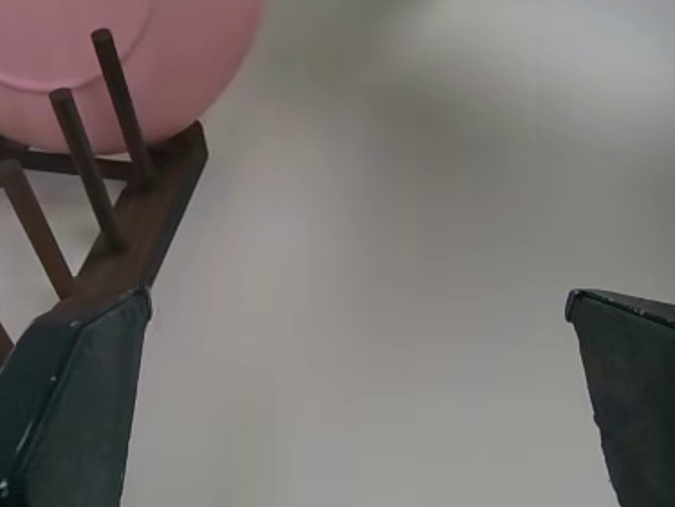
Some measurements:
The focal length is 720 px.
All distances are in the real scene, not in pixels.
Going straight from the spot at <542, 121> to the spot at <58, 388> covers 0.32 m.
Going straight from the spot at <522, 110> to the spot at <199, 38> covers 0.17 m.
Going straight from the spot at <378, 201> to the spot at <378, 22> covers 0.14 m.
